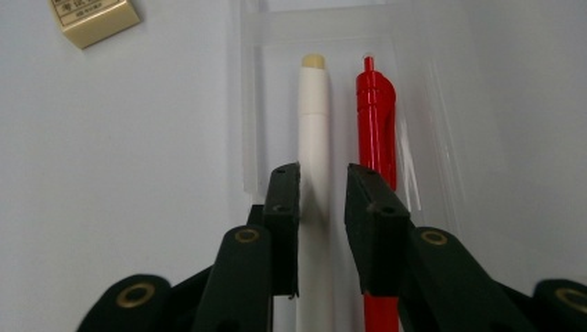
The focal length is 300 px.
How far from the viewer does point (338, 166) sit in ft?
0.41

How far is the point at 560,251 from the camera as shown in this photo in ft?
0.38

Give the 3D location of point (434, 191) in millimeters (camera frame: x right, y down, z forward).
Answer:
(58, 10, 122)

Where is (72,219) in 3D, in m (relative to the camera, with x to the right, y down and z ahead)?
(-0.091, 0.022, 0.124)

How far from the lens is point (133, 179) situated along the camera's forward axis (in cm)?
12.7

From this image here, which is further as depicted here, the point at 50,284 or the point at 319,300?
the point at 50,284

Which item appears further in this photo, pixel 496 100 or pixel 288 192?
pixel 496 100

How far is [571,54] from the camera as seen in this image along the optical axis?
13.5cm

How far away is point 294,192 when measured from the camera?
0.262 ft

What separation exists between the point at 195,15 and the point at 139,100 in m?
0.05

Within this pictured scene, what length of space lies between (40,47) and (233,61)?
3.75 inches

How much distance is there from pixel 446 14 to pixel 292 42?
75 millimetres

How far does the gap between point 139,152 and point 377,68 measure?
0.11 meters

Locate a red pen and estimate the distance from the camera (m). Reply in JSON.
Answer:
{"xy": [377, 130], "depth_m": 0.117}

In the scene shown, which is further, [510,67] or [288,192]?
[510,67]

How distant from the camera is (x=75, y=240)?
0.398ft

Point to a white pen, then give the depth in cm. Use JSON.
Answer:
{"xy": [314, 130], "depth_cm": 10.1}

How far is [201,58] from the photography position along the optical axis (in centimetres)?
14.1

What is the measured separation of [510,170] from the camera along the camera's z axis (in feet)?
0.40
